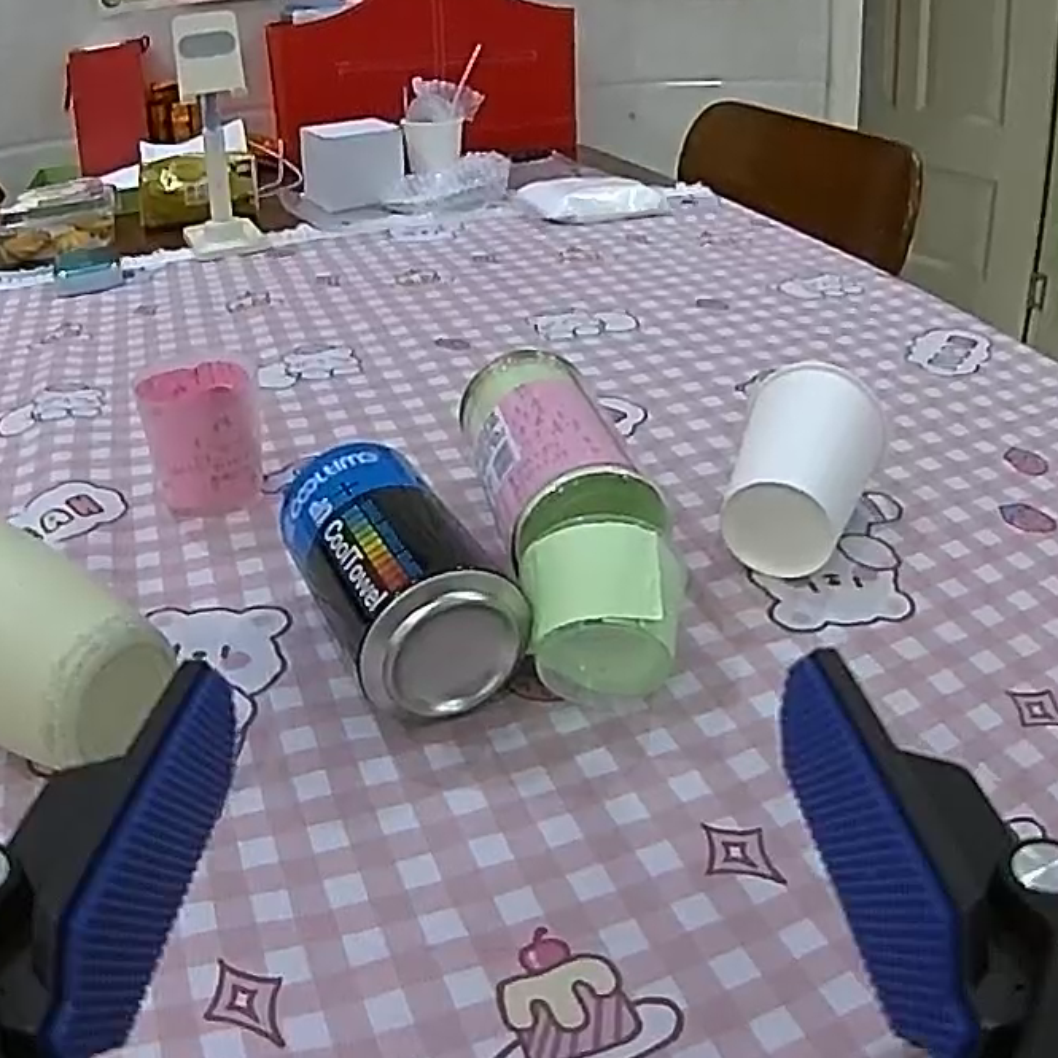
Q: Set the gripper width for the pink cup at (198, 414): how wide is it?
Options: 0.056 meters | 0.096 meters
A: 0.056 meters
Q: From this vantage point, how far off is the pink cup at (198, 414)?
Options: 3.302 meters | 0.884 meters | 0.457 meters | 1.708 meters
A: 0.457 meters
